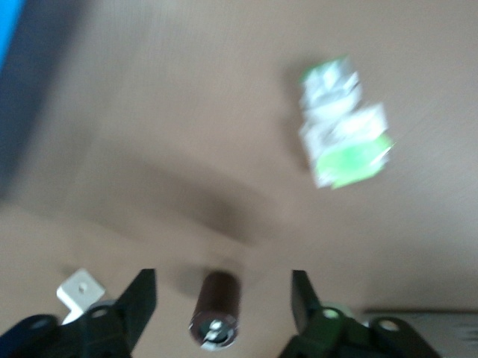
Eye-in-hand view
I need the approach-axis distance from the fingertips to the capacitor. Answer: 0.7 cm
Estimate how far the capacitor sits to the left or right of the gripper tips. Answer: 0.6 cm left
